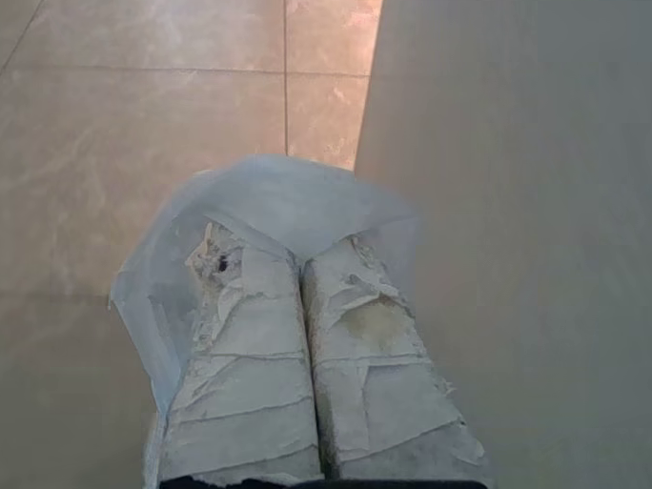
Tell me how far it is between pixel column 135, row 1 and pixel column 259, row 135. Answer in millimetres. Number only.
643

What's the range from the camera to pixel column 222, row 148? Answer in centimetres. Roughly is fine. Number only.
117

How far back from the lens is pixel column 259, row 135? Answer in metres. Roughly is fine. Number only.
1.21

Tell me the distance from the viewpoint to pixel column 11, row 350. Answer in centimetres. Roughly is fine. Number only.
83

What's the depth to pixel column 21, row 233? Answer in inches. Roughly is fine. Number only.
38

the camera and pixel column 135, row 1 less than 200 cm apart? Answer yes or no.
yes

